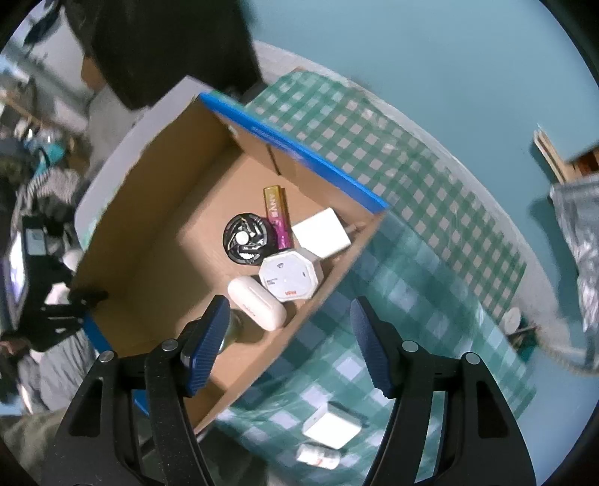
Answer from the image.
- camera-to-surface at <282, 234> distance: 26.7 cm
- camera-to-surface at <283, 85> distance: 68.3 cm
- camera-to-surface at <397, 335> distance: 8.0 cm
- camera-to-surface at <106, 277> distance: 23.8 cm
